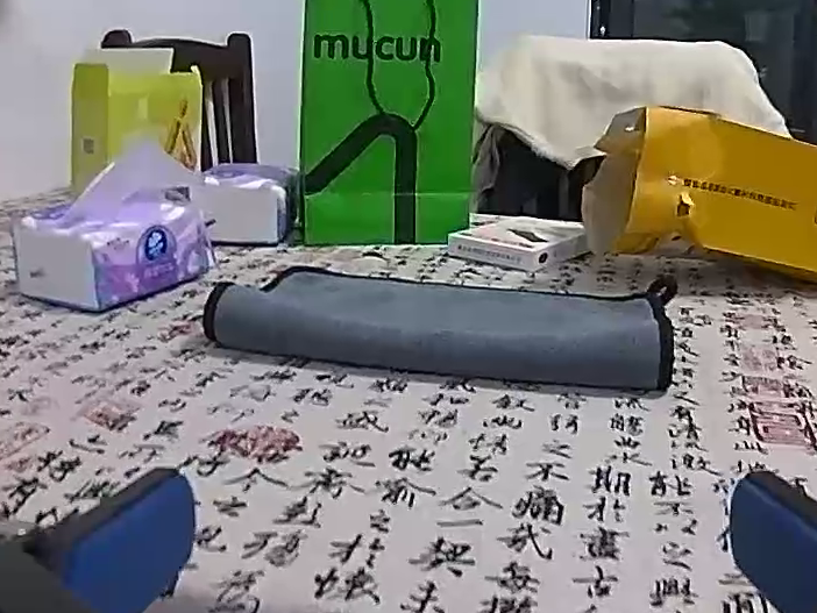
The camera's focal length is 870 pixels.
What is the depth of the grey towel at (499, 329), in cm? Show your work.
Actual span ≈ 29.3 cm
Edges: (204, 319), (671, 335)
Span in pixels = √((671 - 204)² + (335 - 319)²) = 467 px
Distance = focal length × actual span / span in pixels = 870 × 29.3 / 467 = 54.6 cm
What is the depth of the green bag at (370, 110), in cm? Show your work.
Actual span ≈ 17.4 cm
Edges: (301, 108), (473, 115)
Span in pixels = √((473 - 301)² + (115 - 108)²) = 172 px
Distance = focal length × actual span / span in pixels = 870 × 17.4 / 172 = 88.0 cm
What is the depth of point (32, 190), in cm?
111.3
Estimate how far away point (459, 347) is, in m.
0.519
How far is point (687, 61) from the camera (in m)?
1.673
